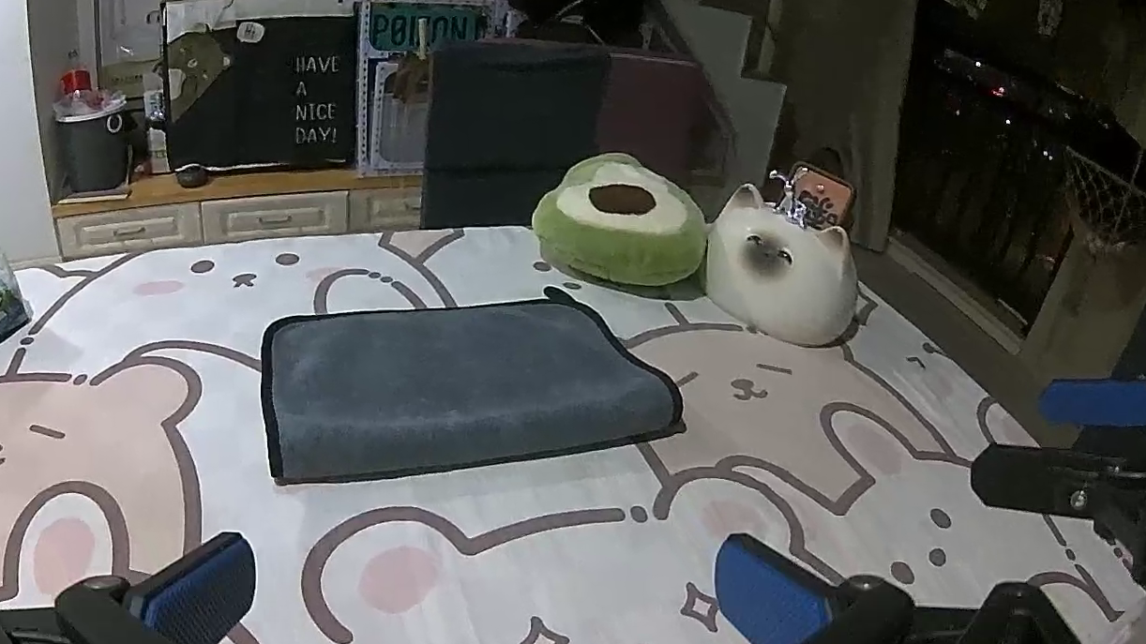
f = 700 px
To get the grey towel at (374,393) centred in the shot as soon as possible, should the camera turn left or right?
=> Left
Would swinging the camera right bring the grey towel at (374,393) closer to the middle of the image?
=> No
